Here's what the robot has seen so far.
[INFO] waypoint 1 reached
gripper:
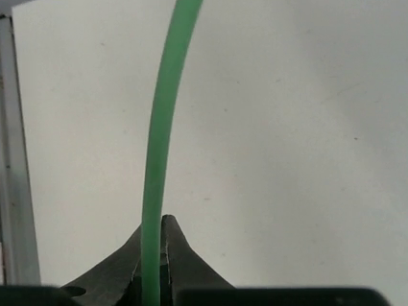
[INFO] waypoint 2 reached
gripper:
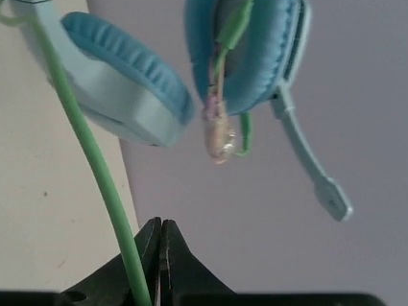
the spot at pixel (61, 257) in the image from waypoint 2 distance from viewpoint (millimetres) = 548
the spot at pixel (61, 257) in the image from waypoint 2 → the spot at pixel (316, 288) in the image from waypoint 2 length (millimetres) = 458
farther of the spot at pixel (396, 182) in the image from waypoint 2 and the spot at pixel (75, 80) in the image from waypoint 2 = spot at pixel (396, 182) in the image from waypoint 2
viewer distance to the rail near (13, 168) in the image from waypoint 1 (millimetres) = 478
